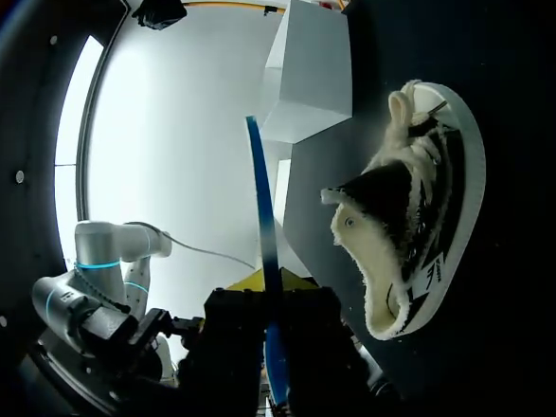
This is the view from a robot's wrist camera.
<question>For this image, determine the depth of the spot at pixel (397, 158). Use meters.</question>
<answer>Maybe 0.119 meters.</answer>
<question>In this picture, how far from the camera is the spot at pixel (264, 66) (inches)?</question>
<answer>54.4 inches, roughly.</answer>
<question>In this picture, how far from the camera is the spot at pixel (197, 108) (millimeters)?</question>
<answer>About 1358 millimeters.</answer>
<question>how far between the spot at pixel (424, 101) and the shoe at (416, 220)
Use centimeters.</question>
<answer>That's roughly 10.4 centimeters.</answer>
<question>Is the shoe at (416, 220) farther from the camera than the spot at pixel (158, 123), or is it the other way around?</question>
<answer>The spot at pixel (158, 123) is deeper.</answer>
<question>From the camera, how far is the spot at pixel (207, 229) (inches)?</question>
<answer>Looks like 61.7 inches.</answer>
